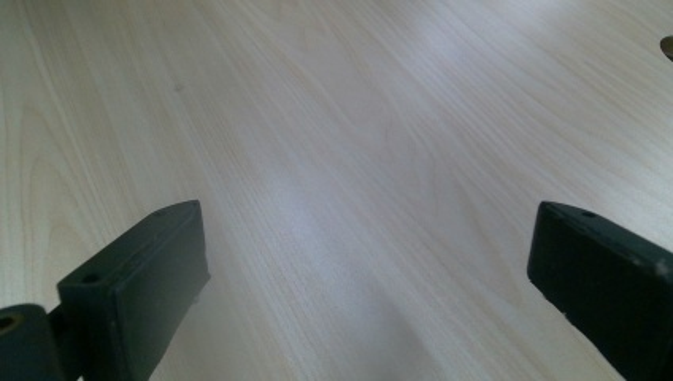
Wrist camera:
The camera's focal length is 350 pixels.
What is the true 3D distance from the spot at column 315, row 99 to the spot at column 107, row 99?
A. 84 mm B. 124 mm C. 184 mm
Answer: B
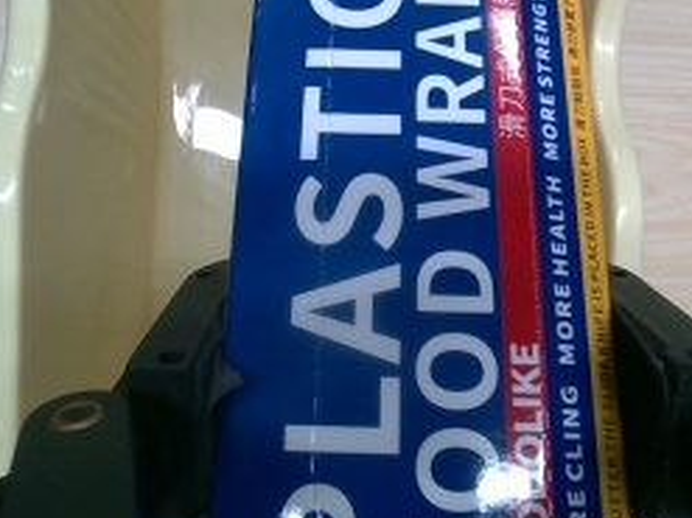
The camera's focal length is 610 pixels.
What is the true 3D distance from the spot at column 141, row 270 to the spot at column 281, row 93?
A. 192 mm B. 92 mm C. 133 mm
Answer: A
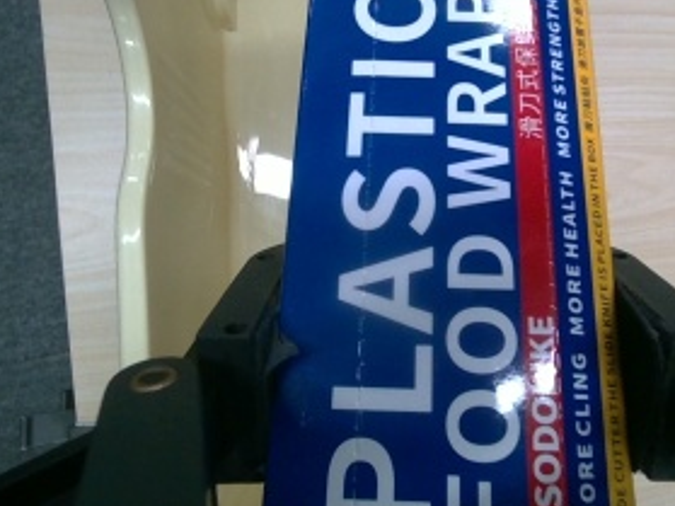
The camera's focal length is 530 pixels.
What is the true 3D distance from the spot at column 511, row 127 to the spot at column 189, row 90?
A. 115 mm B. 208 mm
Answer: B
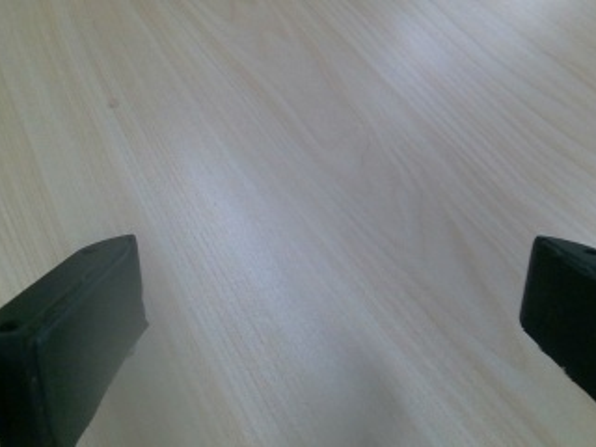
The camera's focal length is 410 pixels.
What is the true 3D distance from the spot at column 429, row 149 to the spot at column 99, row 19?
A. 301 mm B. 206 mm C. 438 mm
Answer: B
